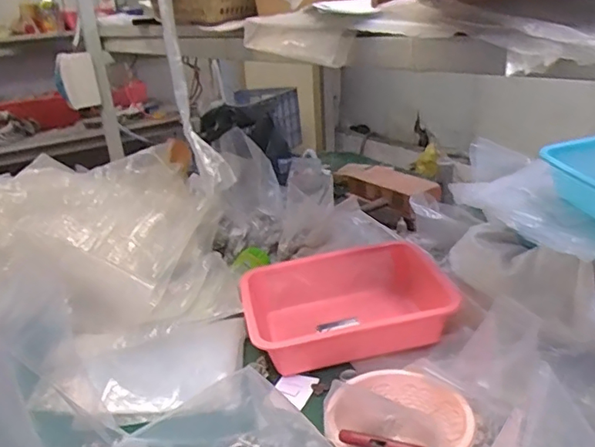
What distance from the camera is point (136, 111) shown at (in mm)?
2541

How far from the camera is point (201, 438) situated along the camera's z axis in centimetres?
65.1

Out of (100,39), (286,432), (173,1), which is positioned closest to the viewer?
(286,432)

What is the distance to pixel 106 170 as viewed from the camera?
116.7cm

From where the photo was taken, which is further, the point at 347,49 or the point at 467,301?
the point at 467,301

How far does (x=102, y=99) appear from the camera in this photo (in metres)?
1.347

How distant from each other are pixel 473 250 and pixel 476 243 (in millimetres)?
11

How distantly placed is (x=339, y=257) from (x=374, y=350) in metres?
0.212

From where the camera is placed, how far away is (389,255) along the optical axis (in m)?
0.959

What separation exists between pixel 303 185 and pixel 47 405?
999 mm

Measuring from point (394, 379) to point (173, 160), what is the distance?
74.1 cm

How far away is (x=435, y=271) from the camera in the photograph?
86.6cm

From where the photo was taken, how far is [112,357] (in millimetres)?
778

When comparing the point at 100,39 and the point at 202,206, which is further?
the point at 100,39

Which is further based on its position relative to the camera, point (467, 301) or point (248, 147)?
point (248, 147)

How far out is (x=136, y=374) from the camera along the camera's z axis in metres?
0.764

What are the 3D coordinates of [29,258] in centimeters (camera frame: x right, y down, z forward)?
(-42.1, 5.5, 86.1)

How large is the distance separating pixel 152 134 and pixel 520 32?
2.327 metres

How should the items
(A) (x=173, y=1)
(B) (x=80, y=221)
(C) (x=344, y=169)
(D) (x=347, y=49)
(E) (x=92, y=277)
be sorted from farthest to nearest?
(C) (x=344, y=169), (B) (x=80, y=221), (E) (x=92, y=277), (A) (x=173, y=1), (D) (x=347, y=49)

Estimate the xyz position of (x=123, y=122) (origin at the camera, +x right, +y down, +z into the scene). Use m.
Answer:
(-0.770, -0.446, 2.430)

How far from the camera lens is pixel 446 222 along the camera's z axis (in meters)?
1.006

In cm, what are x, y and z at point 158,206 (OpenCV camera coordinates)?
(-25.6, -3.1, 101.0)

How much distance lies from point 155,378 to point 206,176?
0.961 feet
